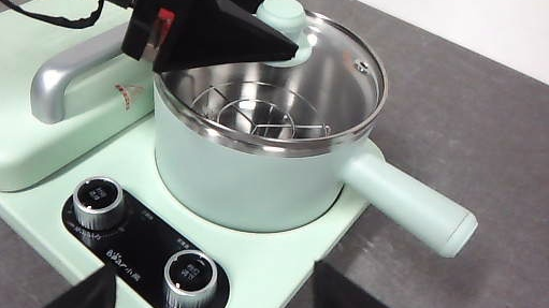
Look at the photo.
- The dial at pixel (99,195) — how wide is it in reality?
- roughly 3.3 cm
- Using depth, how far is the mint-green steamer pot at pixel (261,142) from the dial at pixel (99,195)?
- roughly 12.1 cm
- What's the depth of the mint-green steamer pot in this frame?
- roughly 28.2 cm
